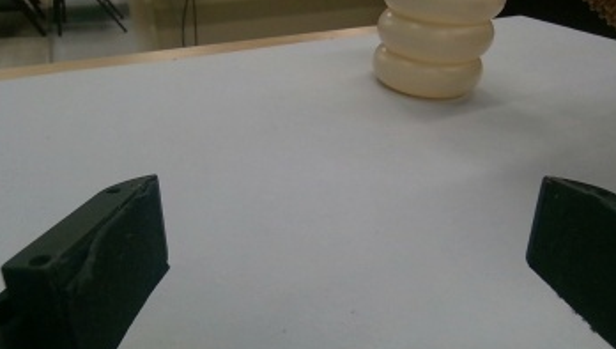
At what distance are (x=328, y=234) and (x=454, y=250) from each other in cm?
6.5

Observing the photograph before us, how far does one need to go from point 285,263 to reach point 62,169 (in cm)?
16.0

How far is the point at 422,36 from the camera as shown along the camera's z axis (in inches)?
12.61

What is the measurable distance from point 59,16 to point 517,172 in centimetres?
370.4

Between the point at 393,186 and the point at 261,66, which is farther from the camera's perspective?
the point at 261,66

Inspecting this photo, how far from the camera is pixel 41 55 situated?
251.5cm

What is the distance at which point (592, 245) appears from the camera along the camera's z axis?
3.06 inches

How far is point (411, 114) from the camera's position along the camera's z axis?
0.326m

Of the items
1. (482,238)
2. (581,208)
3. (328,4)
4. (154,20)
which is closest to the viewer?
(581,208)

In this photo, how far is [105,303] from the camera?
0.224 ft

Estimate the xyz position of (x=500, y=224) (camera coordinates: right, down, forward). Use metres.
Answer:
(0.107, 0.028, 0.214)

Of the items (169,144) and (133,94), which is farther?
(133,94)

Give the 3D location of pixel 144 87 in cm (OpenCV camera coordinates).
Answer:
(-14.9, -7.9, 34.8)

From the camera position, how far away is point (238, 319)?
0.156m

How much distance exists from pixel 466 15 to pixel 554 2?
1009 millimetres

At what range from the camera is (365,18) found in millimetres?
1824

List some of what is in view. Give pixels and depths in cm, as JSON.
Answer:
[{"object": "cream ringed cup", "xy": [439, 32], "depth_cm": 31.5}]

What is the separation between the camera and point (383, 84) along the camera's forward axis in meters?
0.376
